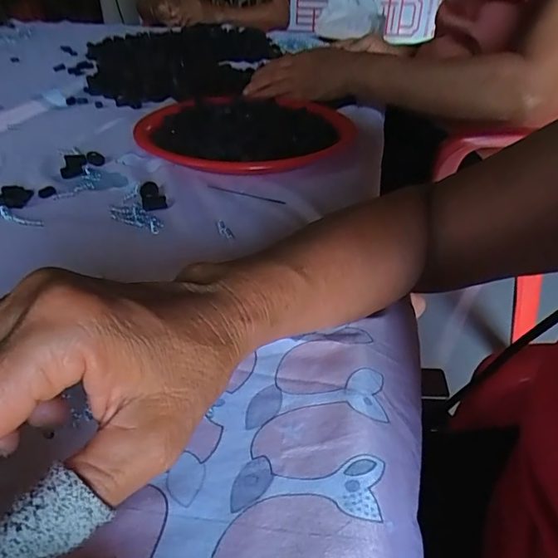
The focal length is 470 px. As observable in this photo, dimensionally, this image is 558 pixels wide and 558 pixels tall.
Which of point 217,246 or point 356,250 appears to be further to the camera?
point 217,246

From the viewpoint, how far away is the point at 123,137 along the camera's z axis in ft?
2.03

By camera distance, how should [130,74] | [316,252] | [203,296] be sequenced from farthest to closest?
[130,74] > [316,252] > [203,296]

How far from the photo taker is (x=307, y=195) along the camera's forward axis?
1.562 ft

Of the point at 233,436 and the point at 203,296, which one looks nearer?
the point at 203,296

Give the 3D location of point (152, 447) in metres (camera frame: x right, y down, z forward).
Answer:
(-0.044, 0.058, 0.162)

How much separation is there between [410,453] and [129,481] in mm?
151

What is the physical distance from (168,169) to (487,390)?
369mm

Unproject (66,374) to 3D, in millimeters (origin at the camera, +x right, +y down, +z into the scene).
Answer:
(-67, 30, 149)

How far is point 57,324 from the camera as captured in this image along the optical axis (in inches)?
5.77

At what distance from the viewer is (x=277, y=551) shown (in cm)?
19.1

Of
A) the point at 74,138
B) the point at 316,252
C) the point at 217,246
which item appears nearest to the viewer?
the point at 316,252

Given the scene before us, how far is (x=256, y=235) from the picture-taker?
413 mm

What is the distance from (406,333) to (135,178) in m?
0.32

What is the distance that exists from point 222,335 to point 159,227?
0.23 meters

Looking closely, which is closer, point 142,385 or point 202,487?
point 142,385

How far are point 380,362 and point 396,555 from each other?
10.8 cm

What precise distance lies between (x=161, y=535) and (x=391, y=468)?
4.33 inches

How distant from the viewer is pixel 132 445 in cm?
16.0

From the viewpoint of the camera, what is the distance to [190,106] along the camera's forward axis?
63.3 centimetres

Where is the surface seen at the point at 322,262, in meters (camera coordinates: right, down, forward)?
(0.025, -0.009, 0.266)

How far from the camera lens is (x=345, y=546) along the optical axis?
19.3 cm

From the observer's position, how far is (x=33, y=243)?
1.268 ft
